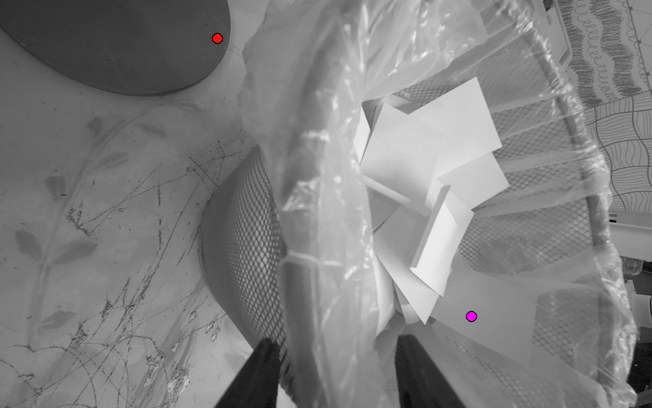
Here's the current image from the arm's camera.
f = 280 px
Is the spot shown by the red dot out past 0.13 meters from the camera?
yes
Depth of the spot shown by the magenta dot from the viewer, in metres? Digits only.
0.187
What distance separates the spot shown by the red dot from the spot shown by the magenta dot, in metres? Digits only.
0.352
